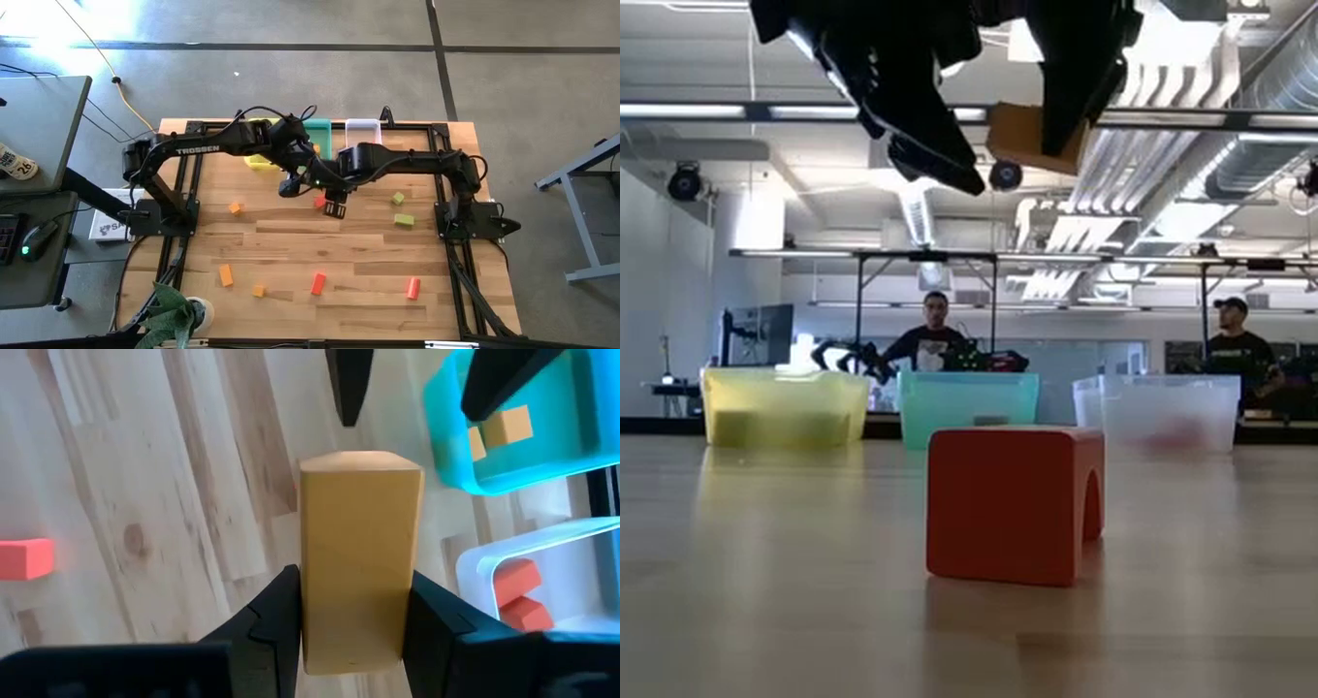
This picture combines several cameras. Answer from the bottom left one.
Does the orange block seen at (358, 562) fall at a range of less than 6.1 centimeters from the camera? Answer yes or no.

no

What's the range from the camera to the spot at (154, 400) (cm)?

27.9 centimeters

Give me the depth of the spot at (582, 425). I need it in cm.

33.8 centimeters

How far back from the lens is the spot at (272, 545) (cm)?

30.6 centimeters

